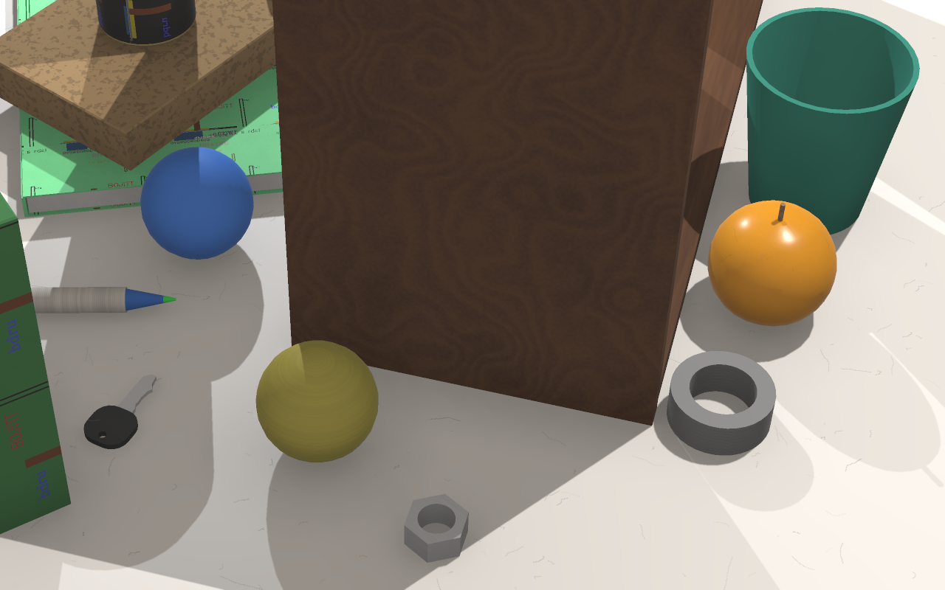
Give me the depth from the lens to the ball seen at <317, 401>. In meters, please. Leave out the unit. 0.860
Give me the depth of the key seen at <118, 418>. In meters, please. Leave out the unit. 0.910
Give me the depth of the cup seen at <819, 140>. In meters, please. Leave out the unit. 0.960
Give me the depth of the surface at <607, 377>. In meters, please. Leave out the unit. 0.905
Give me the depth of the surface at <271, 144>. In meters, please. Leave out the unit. 1.037
